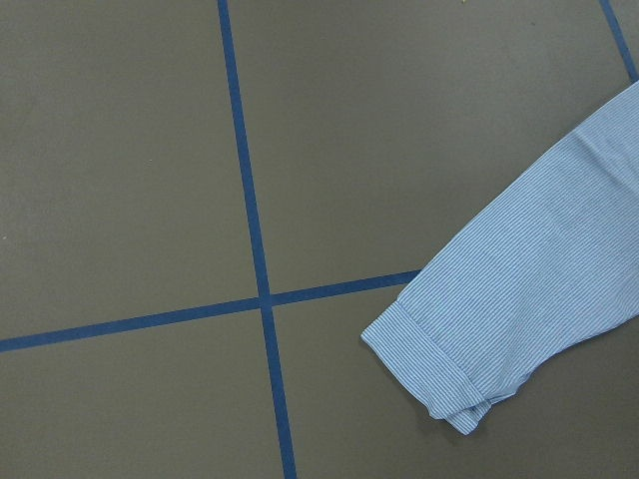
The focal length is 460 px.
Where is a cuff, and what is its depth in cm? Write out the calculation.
Location: (409, 353)
Opposite edges: (377, 319), (476, 426)
Apparent size = √((476 - 377)² + (426 - 319)²) = 146 px
Actual size ≈ 11.5 cm
Distance from the camera = focal length · actual size / apparent size = 460 · 11.5 / 146 = 36.2 cm
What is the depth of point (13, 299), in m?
0.392
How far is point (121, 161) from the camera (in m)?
0.427
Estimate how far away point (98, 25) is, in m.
0.464
